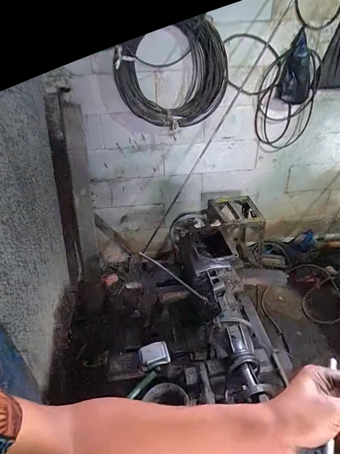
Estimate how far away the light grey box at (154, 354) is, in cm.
88.9
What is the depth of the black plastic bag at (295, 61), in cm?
145.9
